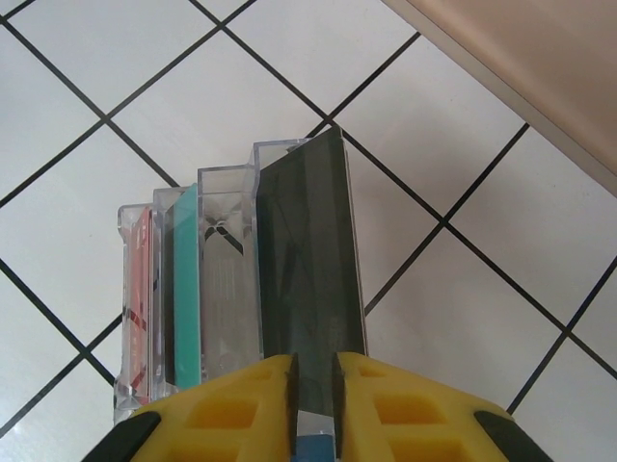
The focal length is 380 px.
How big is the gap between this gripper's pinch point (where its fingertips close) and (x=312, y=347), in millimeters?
28

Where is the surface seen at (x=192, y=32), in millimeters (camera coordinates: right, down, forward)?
(-78, -137, 255)

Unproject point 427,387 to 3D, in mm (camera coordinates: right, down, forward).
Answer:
(22, 29, 71)

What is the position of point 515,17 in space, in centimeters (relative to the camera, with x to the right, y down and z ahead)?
(13.4, -14.1, 24.4)

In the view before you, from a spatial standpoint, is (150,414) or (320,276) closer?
(150,414)

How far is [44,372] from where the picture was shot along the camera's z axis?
20.4 centimetres

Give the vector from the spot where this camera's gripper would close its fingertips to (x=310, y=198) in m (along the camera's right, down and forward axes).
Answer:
(-0.001, -0.047, 0.036)

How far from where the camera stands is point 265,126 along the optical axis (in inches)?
9.63

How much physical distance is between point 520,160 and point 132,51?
0.268 m

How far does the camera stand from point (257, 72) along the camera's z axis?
9.94 inches

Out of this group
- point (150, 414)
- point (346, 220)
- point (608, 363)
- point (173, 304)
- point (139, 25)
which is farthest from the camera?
point (139, 25)

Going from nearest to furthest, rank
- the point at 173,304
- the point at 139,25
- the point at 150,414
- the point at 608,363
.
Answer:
1. the point at 150,414
2. the point at 173,304
3. the point at 608,363
4. the point at 139,25

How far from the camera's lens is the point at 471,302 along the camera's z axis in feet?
0.756

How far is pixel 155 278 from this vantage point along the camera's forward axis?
170 millimetres

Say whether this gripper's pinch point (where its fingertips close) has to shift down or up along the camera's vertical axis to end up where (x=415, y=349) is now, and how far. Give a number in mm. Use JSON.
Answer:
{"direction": "down", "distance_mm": 33}

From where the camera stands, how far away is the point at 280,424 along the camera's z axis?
0.222 feet

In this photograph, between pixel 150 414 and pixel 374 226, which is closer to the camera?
pixel 150 414

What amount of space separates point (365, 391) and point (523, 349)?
201 mm

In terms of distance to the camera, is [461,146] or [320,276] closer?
[320,276]

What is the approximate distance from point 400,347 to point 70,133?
0.785 feet

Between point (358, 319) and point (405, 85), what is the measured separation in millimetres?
198

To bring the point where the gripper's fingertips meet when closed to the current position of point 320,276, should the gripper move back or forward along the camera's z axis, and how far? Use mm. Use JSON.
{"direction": "forward", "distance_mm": 32}

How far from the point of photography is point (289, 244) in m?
0.135

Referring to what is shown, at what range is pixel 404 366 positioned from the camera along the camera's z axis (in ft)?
0.720

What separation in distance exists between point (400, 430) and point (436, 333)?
180 mm

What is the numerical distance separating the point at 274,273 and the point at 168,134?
0.147 meters

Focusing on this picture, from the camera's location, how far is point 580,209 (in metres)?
0.250
